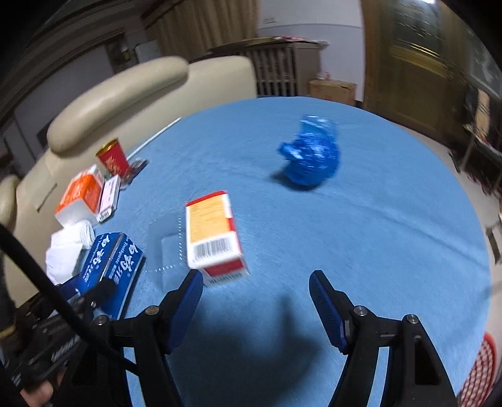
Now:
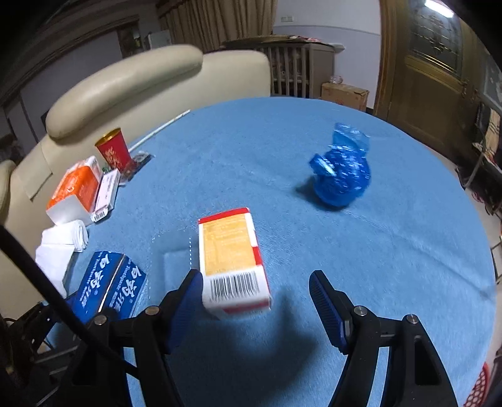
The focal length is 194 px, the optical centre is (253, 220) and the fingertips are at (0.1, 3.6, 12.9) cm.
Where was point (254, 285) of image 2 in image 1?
[228, 247]
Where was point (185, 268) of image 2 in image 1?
[177, 248]
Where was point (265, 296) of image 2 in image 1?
[237, 254]
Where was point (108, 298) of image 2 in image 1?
[107, 270]
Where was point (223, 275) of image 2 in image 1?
[204, 241]
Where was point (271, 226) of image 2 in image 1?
[250, 208]
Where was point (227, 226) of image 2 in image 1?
[208, 205]
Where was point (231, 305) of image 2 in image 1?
[210, 263]
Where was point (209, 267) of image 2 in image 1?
[193, 236]
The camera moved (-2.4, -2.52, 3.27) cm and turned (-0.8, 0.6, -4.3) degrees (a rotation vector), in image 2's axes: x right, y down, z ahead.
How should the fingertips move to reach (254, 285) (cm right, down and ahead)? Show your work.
Same point in image 1: (228, 247)
Lens distortion: small
Corrected for the turn = (228, 247) rotated by (0.8, -0.6, 4.3) degrees = (224, 242)
Shift in y = 242 - 285 = -43 px
Pixels from centre = 242 - 220 = 22 px
Depth = (focal length * move down - pixels from centre * move ahead) / shift = (194 * (-2.52) - 22 * 3.27) / (-43) = (-488.88 - 71.94) / (-43) = -560.82 / (-43) = 13.0 cm
Right of the camera: about 0.0 cm
Down from the camera: about 4.5 cm
Offset = (right, down, depth) - fingertips = (0.0, 4.5, 13.0) - (0.1, 3.6, 12.9) = (-0.1, 0.9, 0.1) cm
Between the fingers? yes
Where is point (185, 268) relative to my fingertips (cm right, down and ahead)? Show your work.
Same point in image 1: (177, 248)
Lens distortion: too large to triangulate
Estimated depth: about 18.3 cm
Right of the camera: about -6.9 cm
Down from the camera: about 4.8 cm
Offset = (right, down, depth) - fingertips = (-6.9, 4.8, 18.3) - (0.1, 3.6, 12.9) = (-7.0, 1.2, 5.4) cm
Between the fingers? no
